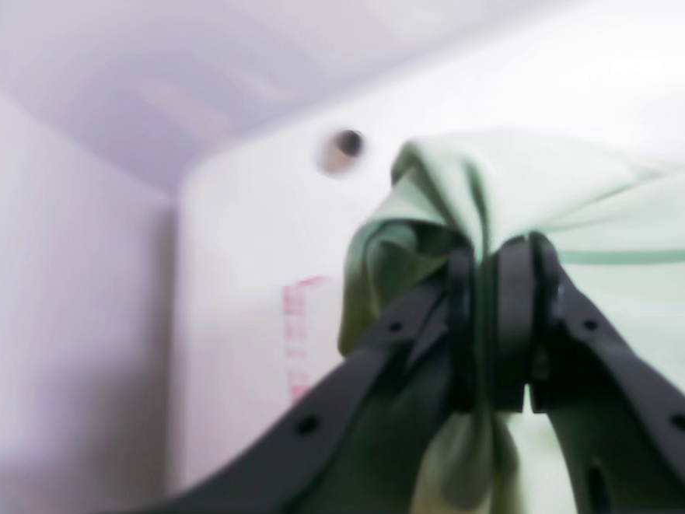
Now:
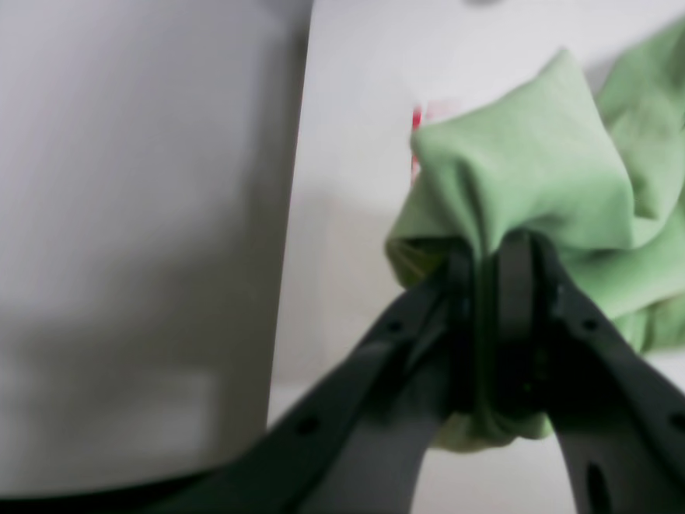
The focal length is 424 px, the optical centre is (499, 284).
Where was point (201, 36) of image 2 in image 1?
[102, 251]
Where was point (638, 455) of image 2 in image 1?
on the gripper
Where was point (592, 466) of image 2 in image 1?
on the gripper
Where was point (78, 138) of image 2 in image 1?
out of view
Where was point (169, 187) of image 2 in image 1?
[67, 403]
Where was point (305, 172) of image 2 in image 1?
[211, 362]
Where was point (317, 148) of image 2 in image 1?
[222, 336]
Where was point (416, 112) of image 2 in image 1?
[312, 294]
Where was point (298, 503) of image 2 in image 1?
on the gripper
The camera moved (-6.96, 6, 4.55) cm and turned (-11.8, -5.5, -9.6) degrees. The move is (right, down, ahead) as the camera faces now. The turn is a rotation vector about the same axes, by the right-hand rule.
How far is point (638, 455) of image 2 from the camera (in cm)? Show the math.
Same point in image 1: it moves with the camera, so can't triangulate
Depth by eye ≈ 6.3 cm
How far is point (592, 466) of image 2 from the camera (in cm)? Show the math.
Same point in image 1: it moves with the camera, so can't triangulate
Depth by eye ≈ 8.2 cm
